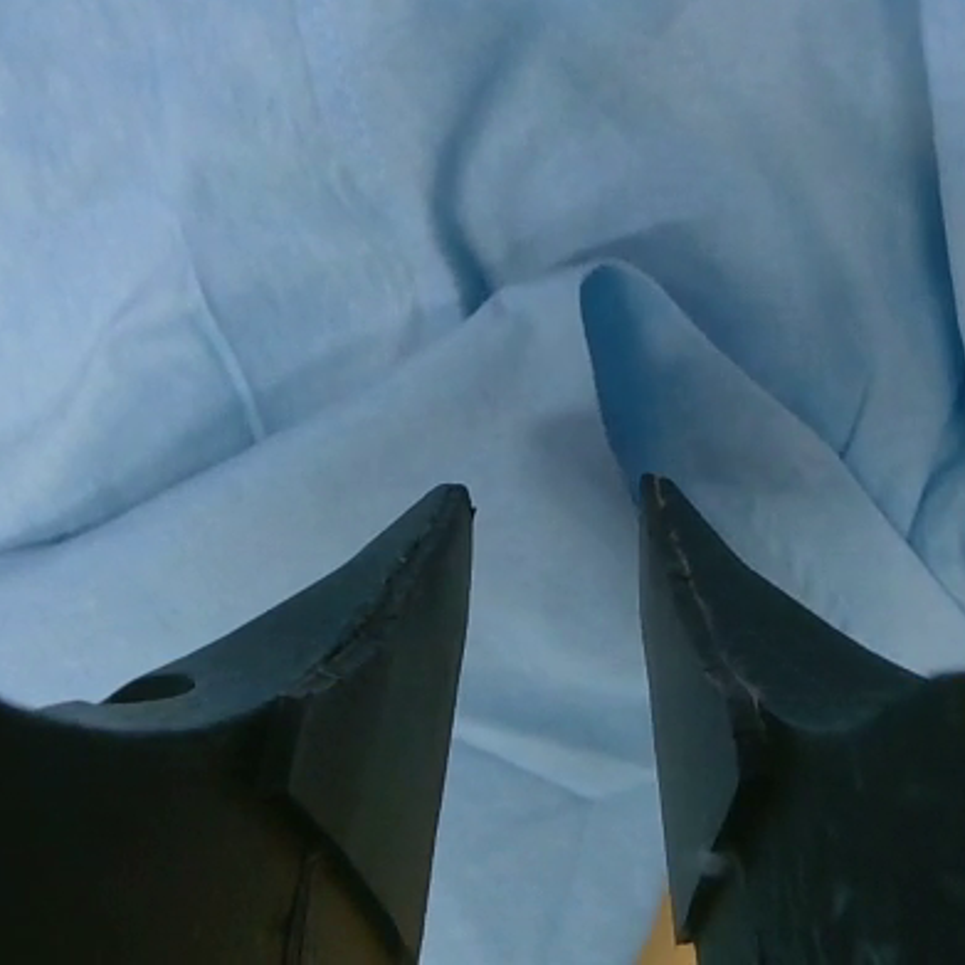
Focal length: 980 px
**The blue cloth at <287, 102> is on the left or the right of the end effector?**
left

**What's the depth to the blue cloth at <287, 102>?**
0.168 m

